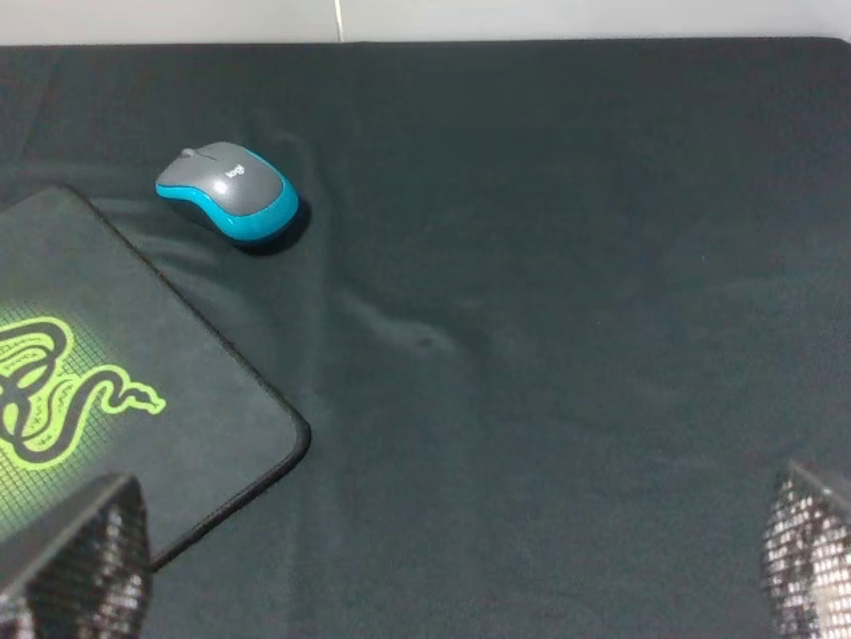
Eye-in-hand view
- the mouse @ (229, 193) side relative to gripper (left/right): left
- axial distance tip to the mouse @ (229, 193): 35.8 cm
